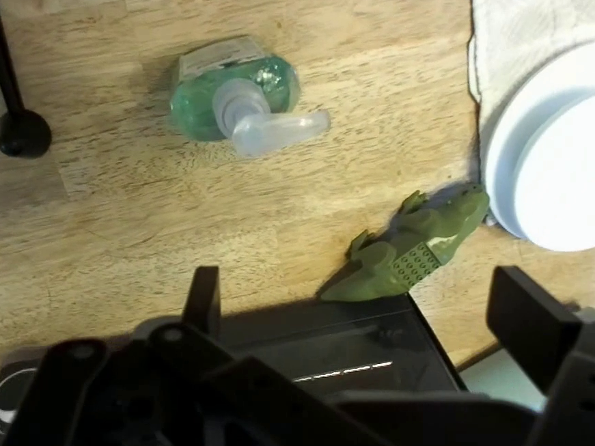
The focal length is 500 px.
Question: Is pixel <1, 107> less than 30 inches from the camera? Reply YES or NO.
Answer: YES

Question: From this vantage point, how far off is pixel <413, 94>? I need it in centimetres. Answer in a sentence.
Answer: Measured from the camera, pixel <413, 94> is 39.8 centimetres away.

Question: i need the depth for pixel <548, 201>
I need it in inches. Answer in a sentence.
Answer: Pixel <548, 201> is at a depth of 17.1 inches.

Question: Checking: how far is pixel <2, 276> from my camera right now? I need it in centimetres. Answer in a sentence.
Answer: From where the picture was taken, pixel <2, 276> is about 39.4 centimetres away.

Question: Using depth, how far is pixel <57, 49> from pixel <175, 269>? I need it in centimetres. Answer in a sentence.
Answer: The straight-line distance between pixel <57, 49> and pixel <175, 269> is 19.2 centimetres.

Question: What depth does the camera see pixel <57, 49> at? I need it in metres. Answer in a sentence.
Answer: The z-distance from the camera to pixel <57, 49> is 0.331 metres.

